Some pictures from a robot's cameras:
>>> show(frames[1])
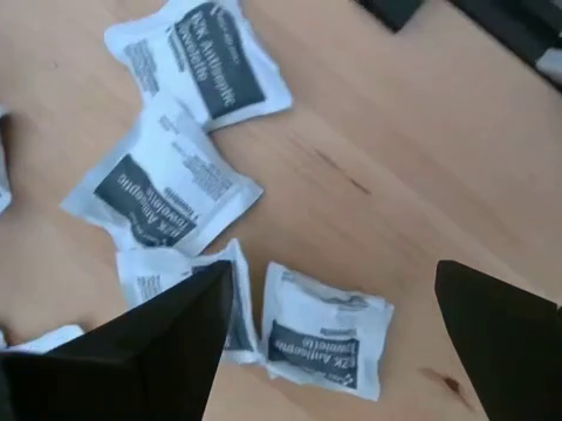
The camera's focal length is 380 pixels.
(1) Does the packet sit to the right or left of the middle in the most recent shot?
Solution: left
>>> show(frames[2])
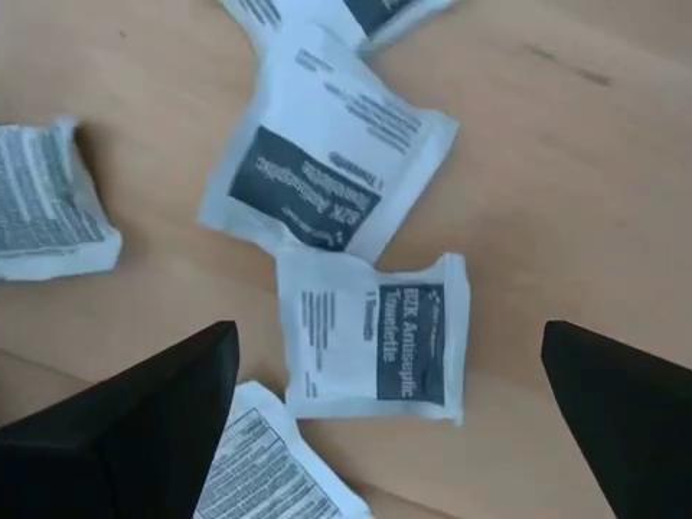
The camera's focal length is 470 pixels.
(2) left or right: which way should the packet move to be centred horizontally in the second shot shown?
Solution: right
